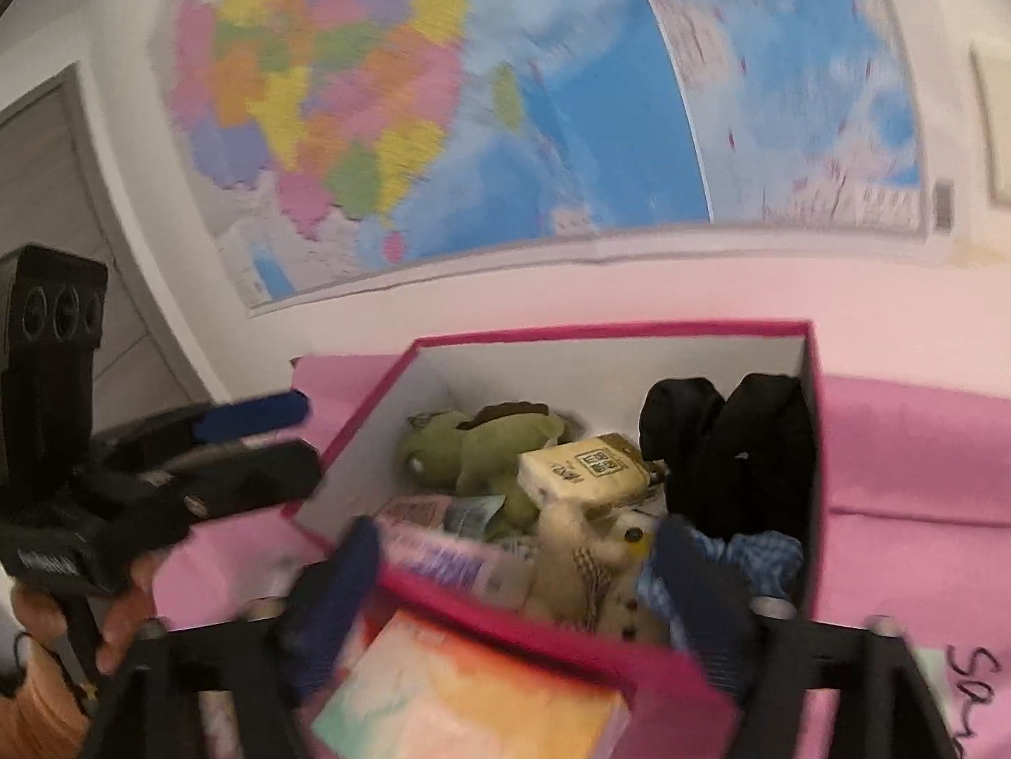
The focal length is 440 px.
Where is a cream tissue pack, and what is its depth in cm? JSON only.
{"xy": [586, 475], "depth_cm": 23.9}
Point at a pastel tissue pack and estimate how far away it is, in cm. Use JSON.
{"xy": [474, 714], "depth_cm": 15.1}
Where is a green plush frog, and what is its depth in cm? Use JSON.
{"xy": [477, 450], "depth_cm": 27.9}
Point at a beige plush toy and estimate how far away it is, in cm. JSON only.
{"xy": [590, 556], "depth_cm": 19.7}
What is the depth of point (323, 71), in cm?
25.9
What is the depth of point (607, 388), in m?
0.28
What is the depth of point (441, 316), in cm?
40.0
